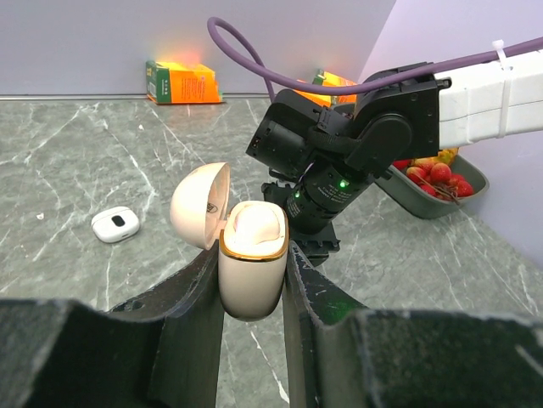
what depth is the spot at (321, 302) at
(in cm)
8.0 cm.
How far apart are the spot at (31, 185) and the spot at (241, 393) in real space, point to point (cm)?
38.2 cm.
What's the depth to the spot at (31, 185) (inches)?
17.5 in.
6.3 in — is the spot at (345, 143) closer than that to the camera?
Nope.
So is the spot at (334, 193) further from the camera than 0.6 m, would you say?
Nope.
